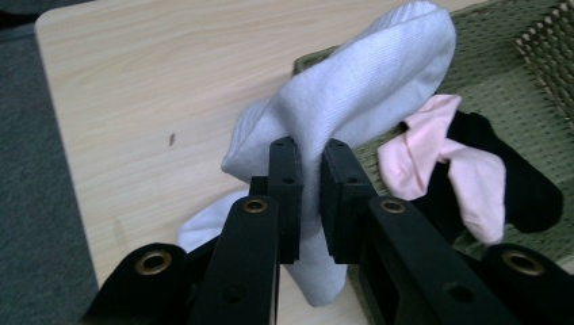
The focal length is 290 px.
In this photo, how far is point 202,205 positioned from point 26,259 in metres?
0.866

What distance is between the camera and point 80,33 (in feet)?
1.201

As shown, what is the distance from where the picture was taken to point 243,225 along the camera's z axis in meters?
0.069

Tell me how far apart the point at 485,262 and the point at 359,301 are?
285 millimetres

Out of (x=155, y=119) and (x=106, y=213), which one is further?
(x=155, y=119)

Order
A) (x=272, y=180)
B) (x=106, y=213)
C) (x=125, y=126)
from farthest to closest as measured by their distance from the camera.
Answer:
1. (x=125, y=126)
2. (x=106, y=213)
3. (x=272, y=180)

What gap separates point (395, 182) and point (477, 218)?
89 millimetres

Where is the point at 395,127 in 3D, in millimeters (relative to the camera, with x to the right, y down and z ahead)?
(137, -44, 370)

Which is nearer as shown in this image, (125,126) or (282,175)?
(282,175)

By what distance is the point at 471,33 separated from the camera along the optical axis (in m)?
0.342

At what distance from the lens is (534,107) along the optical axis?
0.410 metres

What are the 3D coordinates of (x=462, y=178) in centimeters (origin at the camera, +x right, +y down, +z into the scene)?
(18.8, 1.6, 31.3)

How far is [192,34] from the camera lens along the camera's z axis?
38.5 cm

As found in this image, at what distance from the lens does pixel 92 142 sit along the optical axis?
1.080 feet

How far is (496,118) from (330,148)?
397 mm

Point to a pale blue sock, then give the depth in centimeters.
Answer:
(352, 102), 11.6 centimeters

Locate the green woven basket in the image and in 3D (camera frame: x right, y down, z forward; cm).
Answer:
[535,41], at (34.7, -17.0, 40.7)

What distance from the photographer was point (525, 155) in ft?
1.266

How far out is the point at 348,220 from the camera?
0.085 m

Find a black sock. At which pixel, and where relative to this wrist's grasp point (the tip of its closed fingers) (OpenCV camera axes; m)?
(523, 190), offset (0.283, 0.027, 0.247)

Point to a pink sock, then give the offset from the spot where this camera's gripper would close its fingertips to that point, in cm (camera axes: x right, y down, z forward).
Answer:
(448, 159), offset (17.0, -1.2, 21.1)
